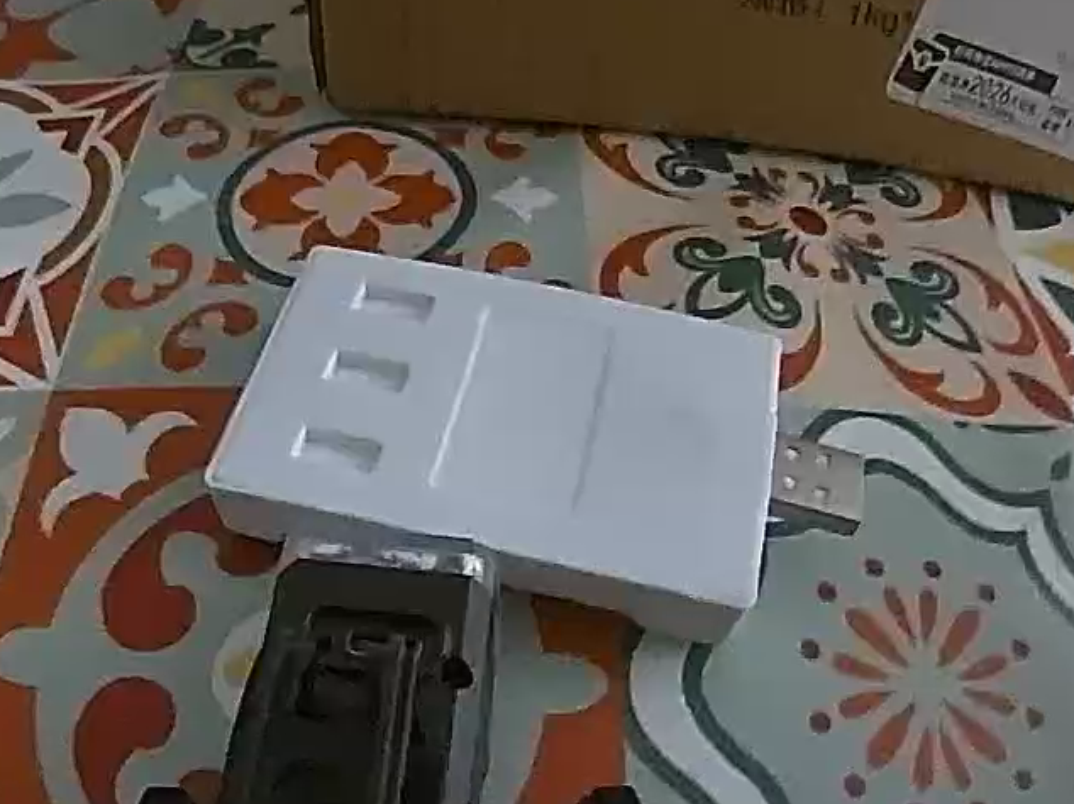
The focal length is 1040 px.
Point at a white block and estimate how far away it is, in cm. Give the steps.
Location: (581, 437)
Edge pixels: (252, 374), (766, 495)
Size in the image = √((766 − 252)² + (495 − 374)²) = 528 px
True size ≈ 7.5 cm
Depth = focal length × true size / size in the image = 1040 × 7.5 / 528 = 14.8 cm
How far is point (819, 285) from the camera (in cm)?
18.0
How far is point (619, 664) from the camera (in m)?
0.141
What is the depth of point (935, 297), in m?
0.179
